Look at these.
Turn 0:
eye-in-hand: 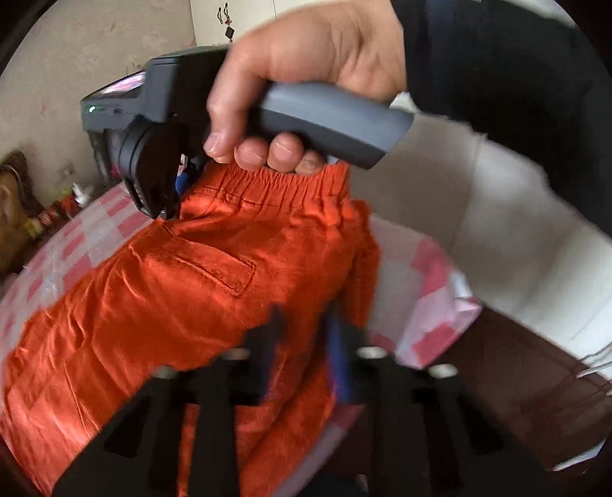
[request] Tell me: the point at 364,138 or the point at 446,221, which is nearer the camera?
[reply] the point at 364,138
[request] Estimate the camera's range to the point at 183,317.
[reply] around 127 millimetres
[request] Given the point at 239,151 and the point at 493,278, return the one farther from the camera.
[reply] the point at 493,278
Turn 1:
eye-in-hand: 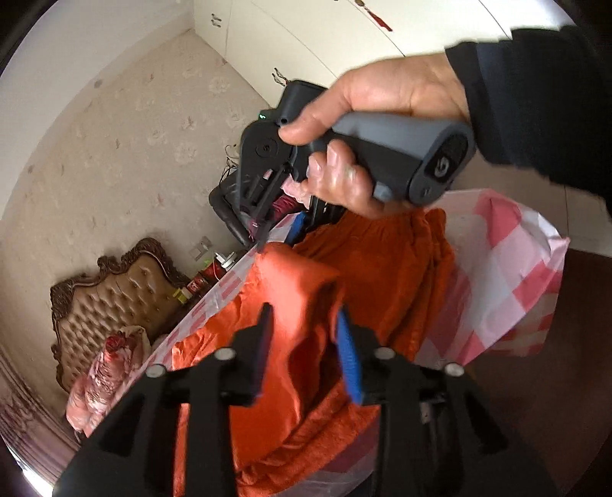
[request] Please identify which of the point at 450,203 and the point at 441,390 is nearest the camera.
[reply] the point at 441,390
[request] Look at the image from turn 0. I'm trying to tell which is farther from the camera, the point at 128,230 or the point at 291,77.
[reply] the point at 128,230
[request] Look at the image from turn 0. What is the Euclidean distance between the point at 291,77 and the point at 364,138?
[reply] around 46 millimetres
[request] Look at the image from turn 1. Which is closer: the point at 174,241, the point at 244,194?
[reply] the point at 244,194
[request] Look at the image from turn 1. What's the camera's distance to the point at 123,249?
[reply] around 1362 millimetres
